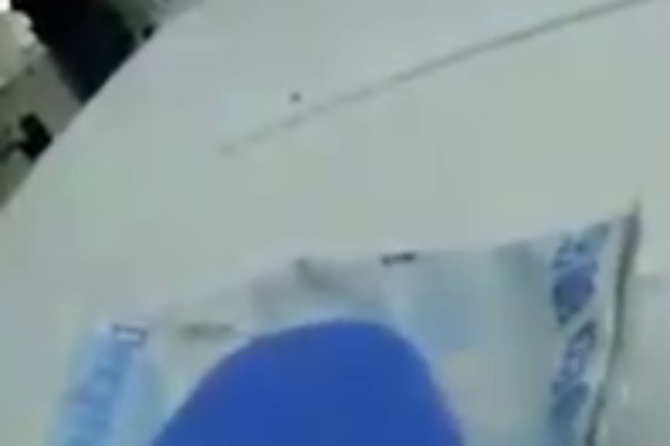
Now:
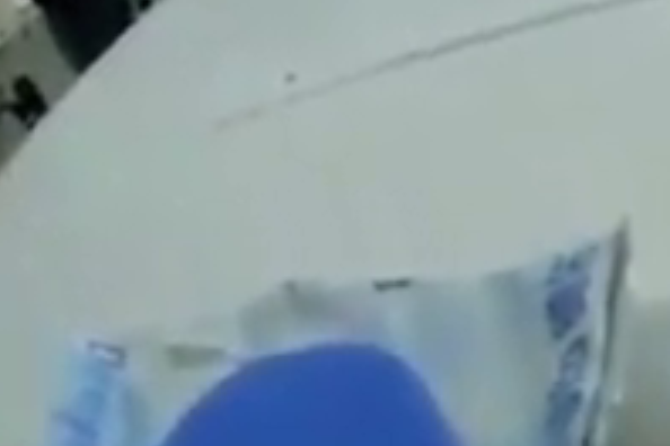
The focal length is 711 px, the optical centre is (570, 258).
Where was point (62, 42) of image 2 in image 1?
[66, 74]
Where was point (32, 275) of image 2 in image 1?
[29, 317]
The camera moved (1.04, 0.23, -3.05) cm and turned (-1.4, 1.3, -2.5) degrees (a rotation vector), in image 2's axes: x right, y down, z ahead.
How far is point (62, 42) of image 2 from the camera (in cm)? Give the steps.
Same point in image 1: (66, 74)
Lens distortion: too large to triangulate
Depth by eye ≈ 278.1 cm
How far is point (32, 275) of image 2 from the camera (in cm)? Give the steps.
Same point in image 1: (29, 317)
Lens distortion: too large to triangulate
Depth by eye ≈ 37.0 cm
